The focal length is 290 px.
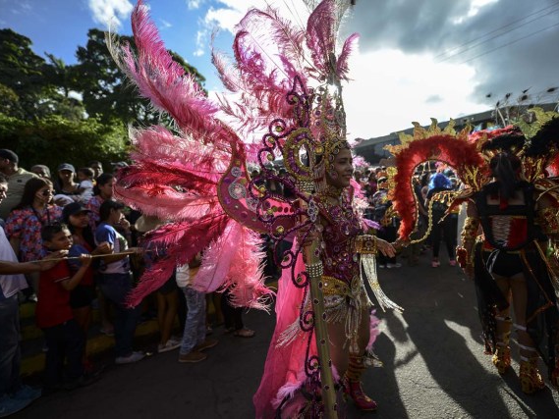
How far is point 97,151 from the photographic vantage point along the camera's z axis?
934 centimetres

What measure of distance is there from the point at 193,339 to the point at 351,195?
8.43 ft

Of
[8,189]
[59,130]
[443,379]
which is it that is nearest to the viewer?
[443,379]

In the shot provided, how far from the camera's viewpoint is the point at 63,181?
4900 millimetres

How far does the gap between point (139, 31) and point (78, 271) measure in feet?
8.09

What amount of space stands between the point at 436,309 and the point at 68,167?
623 centimetres

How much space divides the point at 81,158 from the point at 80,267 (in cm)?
765

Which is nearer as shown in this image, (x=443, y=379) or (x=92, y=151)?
(x=443, y=379)

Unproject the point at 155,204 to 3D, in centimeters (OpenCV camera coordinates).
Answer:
(-75, -3, 181)

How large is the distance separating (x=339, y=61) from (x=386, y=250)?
4.68ft

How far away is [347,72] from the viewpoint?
6.79ft

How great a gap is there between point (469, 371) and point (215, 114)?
3363 millimetres

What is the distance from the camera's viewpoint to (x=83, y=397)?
9.89 ft

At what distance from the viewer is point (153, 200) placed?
1815 mm

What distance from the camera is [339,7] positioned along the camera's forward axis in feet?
6.32

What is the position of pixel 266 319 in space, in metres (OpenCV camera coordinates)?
(-0.19, 1.71, 4.55)

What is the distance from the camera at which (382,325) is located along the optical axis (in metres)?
4.02

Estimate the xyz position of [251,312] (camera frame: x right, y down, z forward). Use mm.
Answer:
(-447, 1707, 4863)

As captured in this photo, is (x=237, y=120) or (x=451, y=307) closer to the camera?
(x=237, y=120)

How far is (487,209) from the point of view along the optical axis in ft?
8.48

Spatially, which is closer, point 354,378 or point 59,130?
point 354,378

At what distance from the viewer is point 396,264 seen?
21.4ft

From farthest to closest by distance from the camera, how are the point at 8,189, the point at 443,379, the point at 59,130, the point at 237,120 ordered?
the point at 59,130 > the point at 8,189 > the point at 443,379 > the point at 237,120
